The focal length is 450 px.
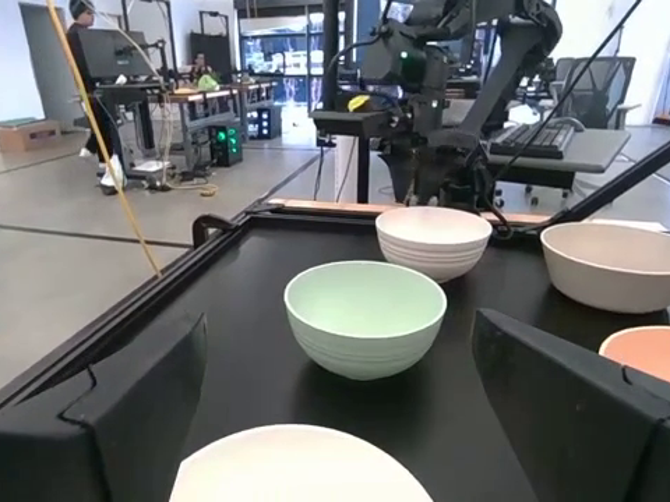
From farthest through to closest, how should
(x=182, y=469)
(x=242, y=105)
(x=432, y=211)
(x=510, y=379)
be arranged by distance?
(x=242, y=105) → (x=432, y=211) → (x=182, y=469) → (x=510, y=379)

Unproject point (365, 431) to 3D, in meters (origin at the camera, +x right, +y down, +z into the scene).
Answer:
(0.024, 0.147, 0.368)

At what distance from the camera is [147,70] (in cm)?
407.3

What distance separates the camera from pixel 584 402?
0.074 m

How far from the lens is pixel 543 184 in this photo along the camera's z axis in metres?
1.074

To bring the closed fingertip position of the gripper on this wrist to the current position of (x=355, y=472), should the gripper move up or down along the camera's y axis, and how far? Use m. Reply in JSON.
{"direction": "down", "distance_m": 0.109}

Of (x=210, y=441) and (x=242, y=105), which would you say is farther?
(x=242, y=105)

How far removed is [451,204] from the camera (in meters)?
0.762

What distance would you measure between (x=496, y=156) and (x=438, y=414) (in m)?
0.831

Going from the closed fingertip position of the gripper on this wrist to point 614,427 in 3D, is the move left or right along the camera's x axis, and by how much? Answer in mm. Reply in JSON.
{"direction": "right", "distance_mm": 39}

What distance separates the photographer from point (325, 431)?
27.2 centimetres

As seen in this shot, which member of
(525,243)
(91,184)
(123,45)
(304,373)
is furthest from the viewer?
(91,184)

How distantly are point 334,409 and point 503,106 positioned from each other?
57.7 centimetres

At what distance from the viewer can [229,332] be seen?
0.500 meters

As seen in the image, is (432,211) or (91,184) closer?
(432,211)

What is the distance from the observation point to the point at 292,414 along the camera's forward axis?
1.260ft

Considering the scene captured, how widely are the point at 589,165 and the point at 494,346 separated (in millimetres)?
1058

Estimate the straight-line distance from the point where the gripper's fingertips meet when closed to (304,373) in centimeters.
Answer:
34.3

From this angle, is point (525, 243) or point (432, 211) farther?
point (525, 243)

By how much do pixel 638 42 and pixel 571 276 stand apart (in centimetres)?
535.9

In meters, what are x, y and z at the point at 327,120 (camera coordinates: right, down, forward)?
(-0.025, -0.379, 1.317)

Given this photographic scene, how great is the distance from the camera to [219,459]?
257 mm

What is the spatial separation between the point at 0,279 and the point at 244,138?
3.782 meters

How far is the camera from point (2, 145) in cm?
542.4

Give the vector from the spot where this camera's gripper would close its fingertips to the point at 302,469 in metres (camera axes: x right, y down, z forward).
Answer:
(-0.022, 0.113, 0.162)

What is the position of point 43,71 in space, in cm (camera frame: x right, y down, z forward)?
(-391.1, -241.2, 575.0)

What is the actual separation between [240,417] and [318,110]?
44.65 inches
